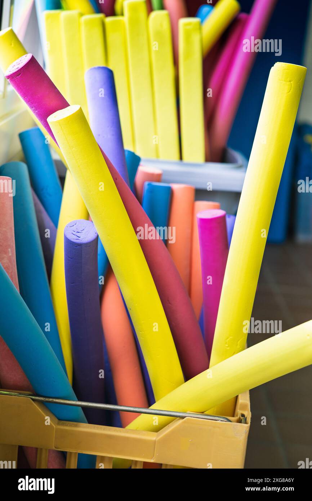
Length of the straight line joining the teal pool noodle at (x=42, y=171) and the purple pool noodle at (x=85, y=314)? ~0.50 metres
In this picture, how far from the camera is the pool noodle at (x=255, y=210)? ~1.37 metres
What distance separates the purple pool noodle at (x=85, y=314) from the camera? ~1.47 metres
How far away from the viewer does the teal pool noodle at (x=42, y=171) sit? ~1.83 metres
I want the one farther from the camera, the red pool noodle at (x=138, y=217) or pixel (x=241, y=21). pixel (x=241, y=21)
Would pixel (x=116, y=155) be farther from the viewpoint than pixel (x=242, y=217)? yes
